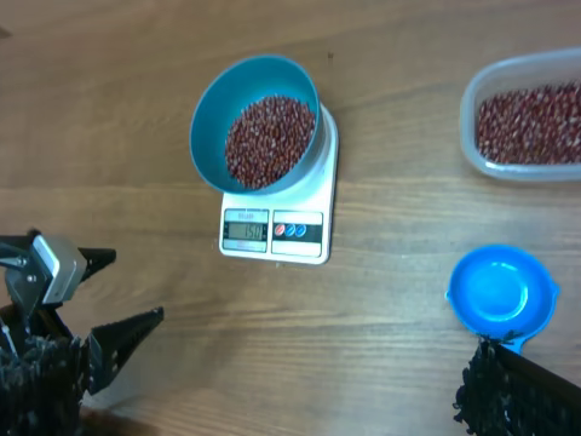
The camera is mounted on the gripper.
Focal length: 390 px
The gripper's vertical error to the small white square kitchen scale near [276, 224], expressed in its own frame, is 14.5 cm down.
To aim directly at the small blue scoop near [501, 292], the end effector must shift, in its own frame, down.
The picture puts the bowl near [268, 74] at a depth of 47.6 cm.
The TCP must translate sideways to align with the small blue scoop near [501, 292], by 21.9 cm right.
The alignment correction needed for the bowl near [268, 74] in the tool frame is 2.1 cm left and 3.0 cm up.
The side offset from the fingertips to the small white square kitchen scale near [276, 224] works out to 1.0 cm left.
